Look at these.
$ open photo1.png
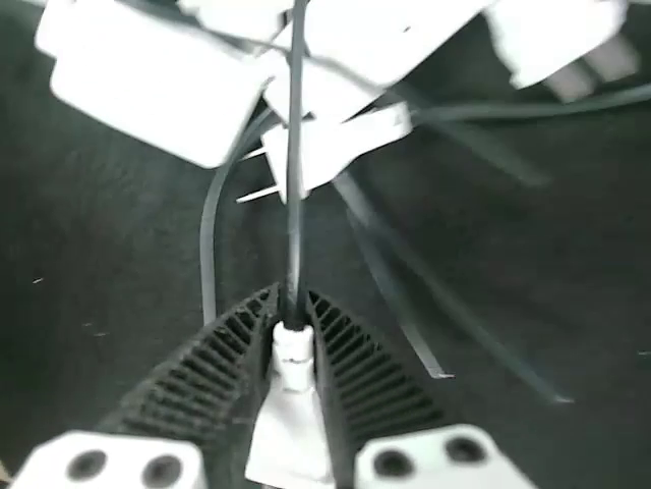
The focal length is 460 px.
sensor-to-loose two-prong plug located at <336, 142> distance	14 cm
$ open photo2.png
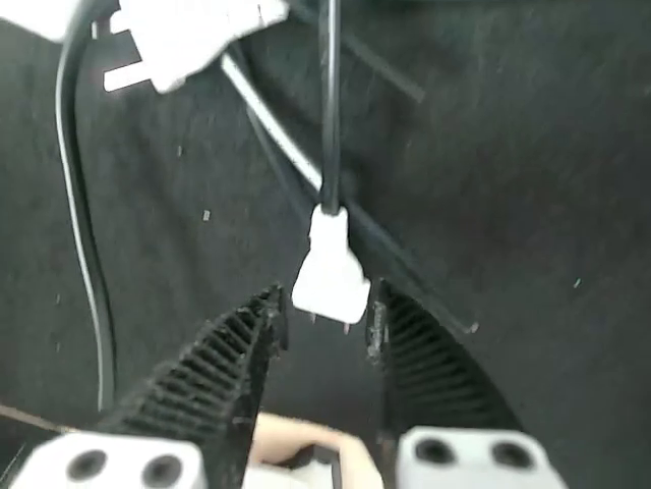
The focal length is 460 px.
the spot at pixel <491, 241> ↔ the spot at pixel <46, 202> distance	14 cm
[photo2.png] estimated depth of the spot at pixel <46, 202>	15 cm
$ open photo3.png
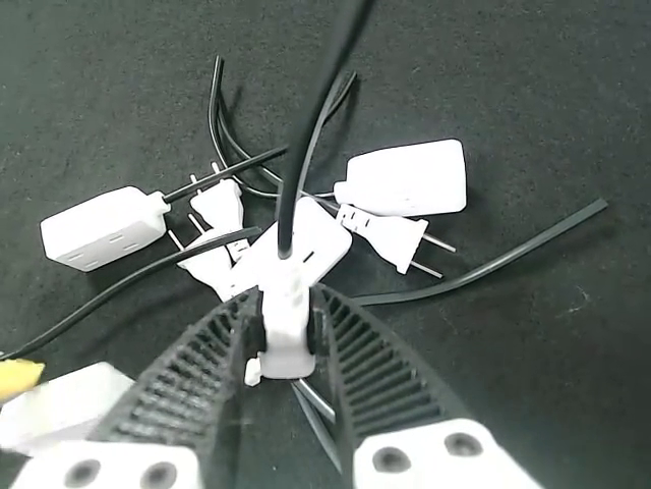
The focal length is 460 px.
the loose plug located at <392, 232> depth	19 cm
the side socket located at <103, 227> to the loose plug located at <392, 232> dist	13 cm
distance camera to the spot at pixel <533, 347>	18 cm
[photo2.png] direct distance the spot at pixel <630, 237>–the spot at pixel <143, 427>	15 cm
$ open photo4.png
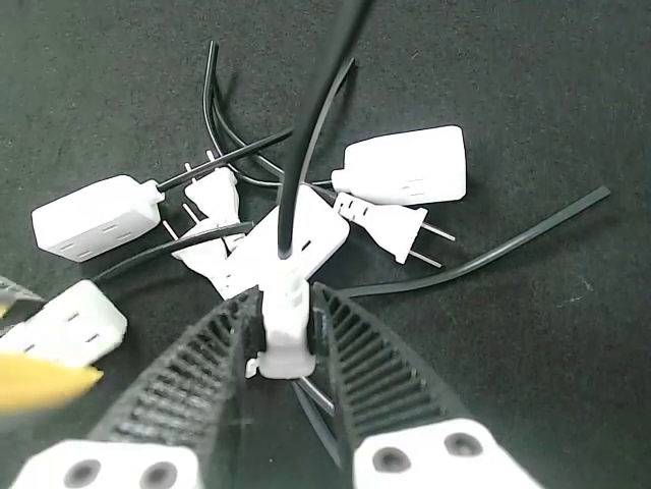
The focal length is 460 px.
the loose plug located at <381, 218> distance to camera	19 cm
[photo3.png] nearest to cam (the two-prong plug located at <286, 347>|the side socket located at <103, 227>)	the two-prong plug
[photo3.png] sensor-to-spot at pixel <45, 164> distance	27 cm
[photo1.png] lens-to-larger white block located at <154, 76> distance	13 cm
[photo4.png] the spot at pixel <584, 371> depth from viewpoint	17 cm
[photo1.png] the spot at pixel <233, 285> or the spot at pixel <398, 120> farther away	the spot at pixel <233, 285>
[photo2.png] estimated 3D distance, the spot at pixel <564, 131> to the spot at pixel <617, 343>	8 cm
